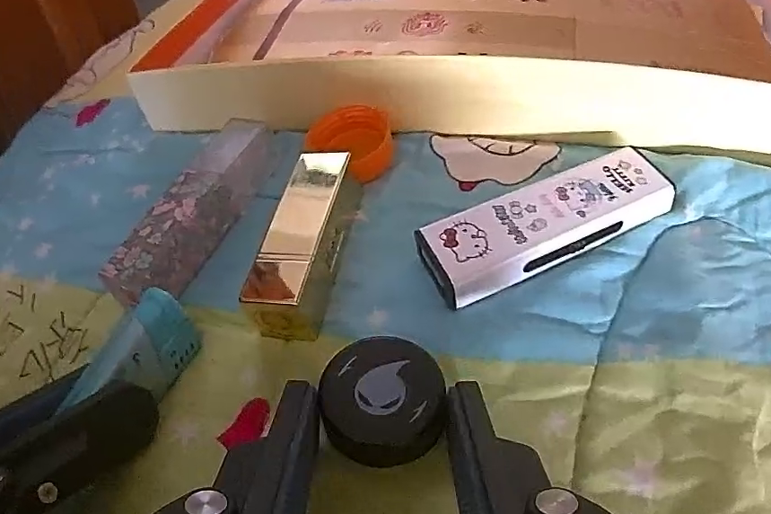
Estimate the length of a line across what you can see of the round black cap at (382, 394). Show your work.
Physical size ≈ 3.0 cm
Edges: (374, 337), (393, 466)
Size in pixels = √((393 − 374)² + (466 − 337)²) = 130 px
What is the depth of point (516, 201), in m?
0.158
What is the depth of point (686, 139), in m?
0.169
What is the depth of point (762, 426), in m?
0.108
